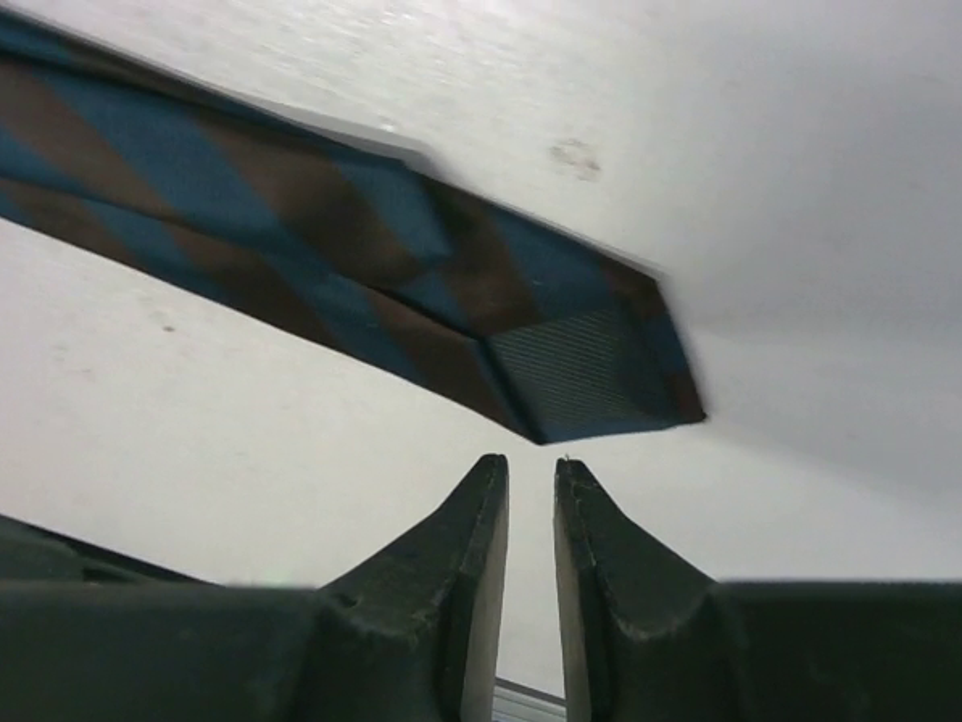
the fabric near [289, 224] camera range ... 16.6 centimetres
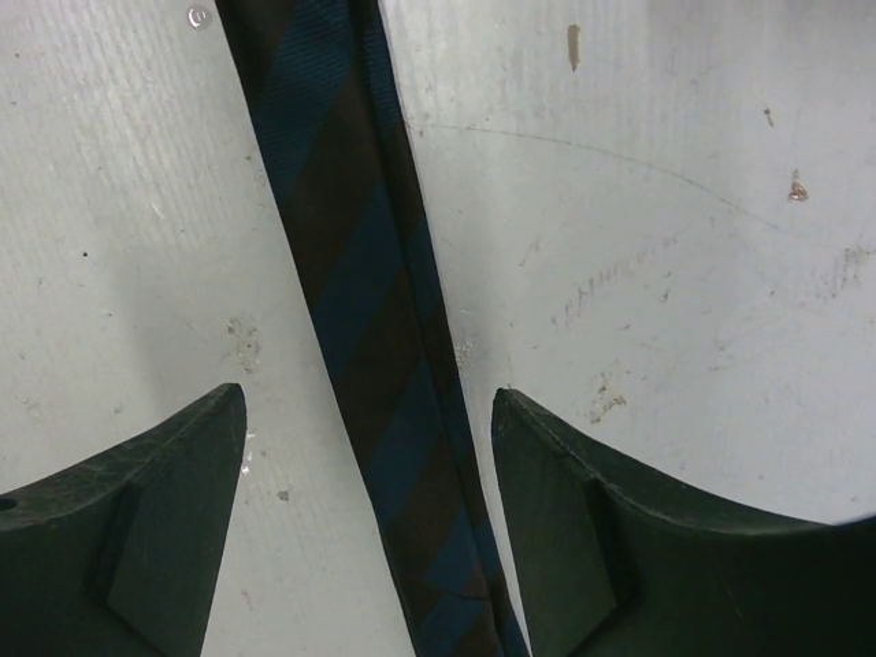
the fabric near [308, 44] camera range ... 16.8 centimetres
